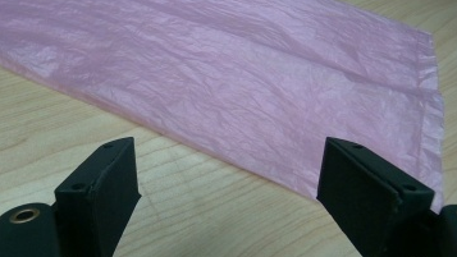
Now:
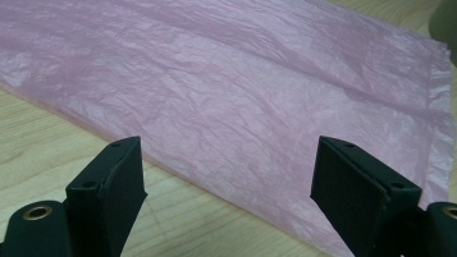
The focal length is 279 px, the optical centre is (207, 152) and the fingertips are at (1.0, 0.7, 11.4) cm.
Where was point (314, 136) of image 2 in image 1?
[320, 114]
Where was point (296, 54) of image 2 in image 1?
[298, 43]
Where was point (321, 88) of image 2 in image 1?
[324, 72]
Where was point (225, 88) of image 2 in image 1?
[237, 75]
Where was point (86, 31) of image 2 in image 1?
[108, 25]
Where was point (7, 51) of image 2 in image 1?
[33, 46]
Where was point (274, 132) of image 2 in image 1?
[285, 111]
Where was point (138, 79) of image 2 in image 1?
[158, 68]
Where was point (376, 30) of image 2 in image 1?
[372, 22]
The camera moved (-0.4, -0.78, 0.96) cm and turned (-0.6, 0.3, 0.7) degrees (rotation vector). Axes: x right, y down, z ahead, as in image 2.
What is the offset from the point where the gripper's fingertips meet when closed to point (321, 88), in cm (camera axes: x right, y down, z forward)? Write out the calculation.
In image 1: (324, 72)
Lens distortion: too large to triangulate
Estimated depth ≈ 19.6 cm
Right of the camera = (x − centre x) × depth / focal length = (321 − 207) × 19.6 / 279 = 8.0 cm
Down from the camera = (y − centre y) × depth / focal length = (88 − 152) × 19.6 / 279 = -4.5 cm
Offset = (right, down, depth) − fingertips = (8.0, -4.5, 19.6) − (1.0, 0.7, 11.4) = (7.0, -5.2, 8.2) cm
Between the fingers? no
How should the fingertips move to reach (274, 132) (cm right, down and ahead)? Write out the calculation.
In image 1: (285, 111)
Lens distortion: too large to triangulate
Estimated depth ≈ 17.0 cm
Right of the camera = (x − centre x) × depth / focal length = (274 − 207) × 17.0 / 279 = 4.1 cm
Down from the camera = (y − centre y) × depth / focal length = (132 − 152) × 17.0 / 279 = -1.2 cm
Offset = (right, down, depth) − fingertips = (4.1, -1.2, 17.0) − (1.0, 0.7, 11.4) = (3.1, -1.9, 5.6) cm
Between the fingers? no
